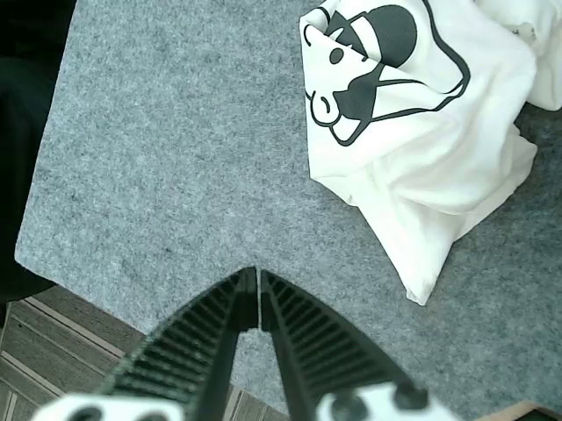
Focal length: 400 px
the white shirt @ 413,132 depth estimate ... 217 millimetres
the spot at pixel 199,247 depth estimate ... 321 millimetres
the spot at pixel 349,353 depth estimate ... 94 millimetres
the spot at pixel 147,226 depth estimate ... 337 millimetres
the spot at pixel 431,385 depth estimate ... 267 millimetres
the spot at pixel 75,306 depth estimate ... 1276 millimetres
